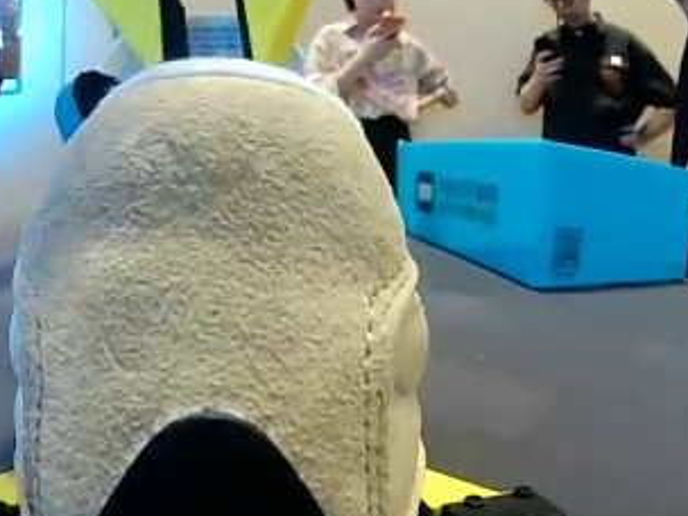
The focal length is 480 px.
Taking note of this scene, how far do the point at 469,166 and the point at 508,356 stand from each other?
1.035 feet

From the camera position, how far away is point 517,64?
1.94m

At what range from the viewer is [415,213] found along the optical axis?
70.4cm

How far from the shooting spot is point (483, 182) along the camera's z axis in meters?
0.53

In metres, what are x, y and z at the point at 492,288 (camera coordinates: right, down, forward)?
(0.143, 0.027, 0.439)

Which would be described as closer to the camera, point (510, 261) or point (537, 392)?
point (537, 392)

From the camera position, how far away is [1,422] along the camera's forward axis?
164 millimetres

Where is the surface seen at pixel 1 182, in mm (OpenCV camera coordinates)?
(-1448, -363, 1648)

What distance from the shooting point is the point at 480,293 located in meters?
0.43

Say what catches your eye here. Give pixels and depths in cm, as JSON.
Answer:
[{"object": "shoe", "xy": [218, 281], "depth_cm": 5.4}]

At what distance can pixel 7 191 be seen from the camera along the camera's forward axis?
5.480 ft

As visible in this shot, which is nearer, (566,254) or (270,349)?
(270,349)

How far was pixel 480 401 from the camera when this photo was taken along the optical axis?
0.23 m

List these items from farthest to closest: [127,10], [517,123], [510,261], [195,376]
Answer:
1. [517,123]
2. [510,261]
3. [127,10]
4. [195,376]

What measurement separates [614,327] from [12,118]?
7.090 ft

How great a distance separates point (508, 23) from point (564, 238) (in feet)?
6.17

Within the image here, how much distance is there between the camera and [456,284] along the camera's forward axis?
454 mm

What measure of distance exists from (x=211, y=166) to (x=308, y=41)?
1.99m
